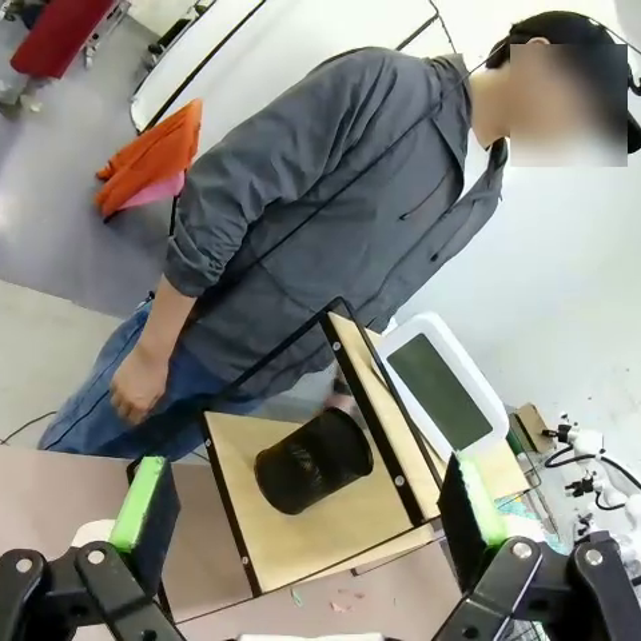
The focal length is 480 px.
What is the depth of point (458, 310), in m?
2.89
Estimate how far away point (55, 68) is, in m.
2.02
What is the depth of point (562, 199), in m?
2.24
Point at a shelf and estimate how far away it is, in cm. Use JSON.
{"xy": [314, 540], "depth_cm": 49.6}
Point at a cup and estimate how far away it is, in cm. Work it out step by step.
Pixel: (314, 461)
Edge pixels: (295, 432), (330, 495)
Size in the image = sqrt((330 - 295)^2 + (495 - 432)^2) = 72 px
Real size: about 7.6 cm
Distance from the camera = focal length * real size / size in the image = 480 * 7.6 / 72 = 50.7 cm
